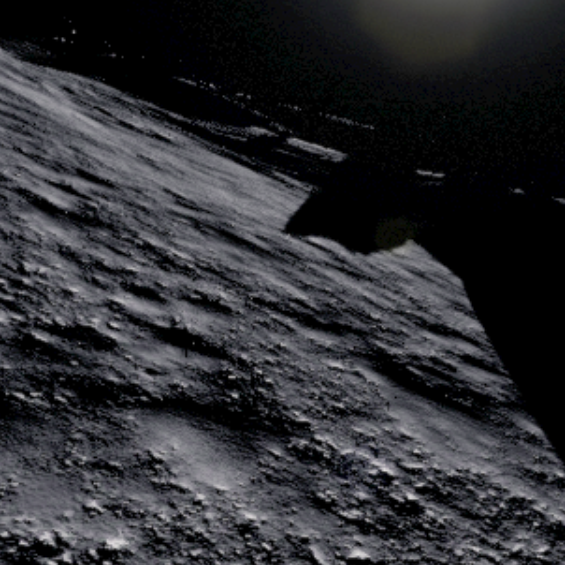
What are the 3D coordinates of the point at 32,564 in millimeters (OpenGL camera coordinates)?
(-1045, -1210, -2664)

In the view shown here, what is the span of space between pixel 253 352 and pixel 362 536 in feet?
7.77

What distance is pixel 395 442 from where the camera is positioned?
4.75m

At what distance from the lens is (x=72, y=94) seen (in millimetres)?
19071

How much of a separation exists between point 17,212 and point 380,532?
17.5ft

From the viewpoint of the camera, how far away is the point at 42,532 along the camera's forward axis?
285 cm

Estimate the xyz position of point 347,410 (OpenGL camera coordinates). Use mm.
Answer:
(564, -1104, -5026)

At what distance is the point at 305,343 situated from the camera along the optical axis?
20.4 ft

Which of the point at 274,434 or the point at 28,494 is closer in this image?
the point at 28,494

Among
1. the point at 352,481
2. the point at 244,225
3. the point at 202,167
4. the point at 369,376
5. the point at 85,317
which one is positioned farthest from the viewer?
the point at 202,167

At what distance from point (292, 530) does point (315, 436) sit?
1.13 meters

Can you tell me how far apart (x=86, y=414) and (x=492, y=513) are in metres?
2.90

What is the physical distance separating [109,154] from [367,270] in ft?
17.4

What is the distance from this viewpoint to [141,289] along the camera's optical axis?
6.12 m

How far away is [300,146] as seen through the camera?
28.0m

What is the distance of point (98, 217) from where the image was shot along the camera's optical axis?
786 centimetres

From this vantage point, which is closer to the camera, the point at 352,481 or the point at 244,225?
the point at 352,481

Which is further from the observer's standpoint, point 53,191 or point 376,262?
point 376,262

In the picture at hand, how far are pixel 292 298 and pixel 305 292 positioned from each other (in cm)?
46

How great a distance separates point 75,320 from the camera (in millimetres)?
5006

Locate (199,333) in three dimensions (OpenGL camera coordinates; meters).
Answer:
(-0.71, -0.48, -5.55)

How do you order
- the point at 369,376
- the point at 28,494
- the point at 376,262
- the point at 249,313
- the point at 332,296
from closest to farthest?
the point at 28,494 → the point at 369,376 → the point at 249,313 → the point at 332,296 → the point at 376,262

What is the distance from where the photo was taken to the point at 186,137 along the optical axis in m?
19.3
